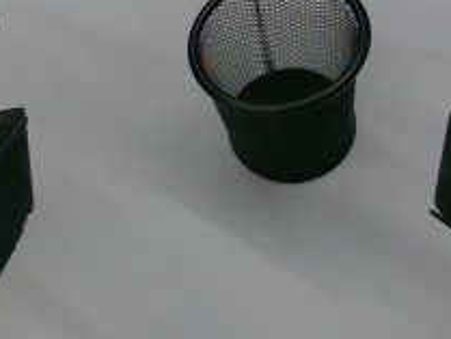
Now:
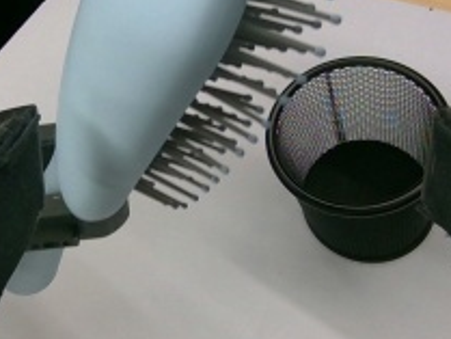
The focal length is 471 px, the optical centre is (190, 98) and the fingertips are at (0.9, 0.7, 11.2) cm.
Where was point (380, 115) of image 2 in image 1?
[308, 36]
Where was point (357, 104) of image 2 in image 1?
[284, 24]
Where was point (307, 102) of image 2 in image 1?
[232, 18]
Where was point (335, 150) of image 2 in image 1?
[263, 76]
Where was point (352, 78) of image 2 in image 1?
out of view
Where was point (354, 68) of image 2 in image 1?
out of view
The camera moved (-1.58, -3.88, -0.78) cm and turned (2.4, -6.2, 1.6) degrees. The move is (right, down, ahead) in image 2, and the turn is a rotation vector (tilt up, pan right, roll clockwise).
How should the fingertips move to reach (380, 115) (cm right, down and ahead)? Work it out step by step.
Match in image 1: (308, 36)
Lens distortion: small
With the camera's turn undone = (308, 36) rotated by (-2.4, 6.2, -1.6) degrees = (362, 50)
Shift in y = 50 - 115 = -65 px
Pixels from centre = 50 - 98 = -48 px
Depth = (focal length * move down - pixels from centre * move ahead) / shift = (471 * (-3.88) - (-48) * (-0.78)) / (-65) = (-1827.48 - 37.44) / (-65) = -1864.92 / (-65) = 28.7 cm
Right of the camera = (x - centre x) * depth / focal length = (380 - 190) * 28.7 / 471 = 11.6 cm
Down from the camera = (y - centre y) * depth / focal length = (115 - 98) * 28.7 / 471 = 1.0 cm
From the fingertips = (right, down, depth) - fingertips = (11.6, 1.0, 28.7) - (0.9, 0.7, 11.2) = (10.7, 0.3, 17.5) cm
Would closing now pinch that exact spot? no
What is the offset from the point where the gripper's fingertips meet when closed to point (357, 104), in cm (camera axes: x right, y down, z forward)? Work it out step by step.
Match in image 1: (284, 24)
Lens distortion: small
With the camera's turn undone = (284, 24) rotated by (-2.4, 6.2, -1.6) degrees = (336, 39)
Shift in y = 39 - 104 = -65 px
Pixels from centre = 39 - 98 = -59 px
Depth = (focal length * move down - pixels from centre * move ahead) / shift = (471 * (-3.88) - (-59) * (-0.78)) / (-65) = (-1827.48 - 46.02) / (-65) = -1873.5 / (-65) = 28.8 cm
Right of the camera = (x - centre x) * depth / focal length = (357 - 190) * 28.8 / 471 = 10.2 cm
Down from the camera = (y - centre y) * depth / focal length = (104 - 98) * 28.8 / 471 = 0.4 cm
From the fingertips = (right, down, depth) - fingertips = (10.2, 0.4, 28.8) - (0.9, 0.7, 11.2) = (9.3, -0.3, 17.6) cm
Would closing now pinch that exact spot? no
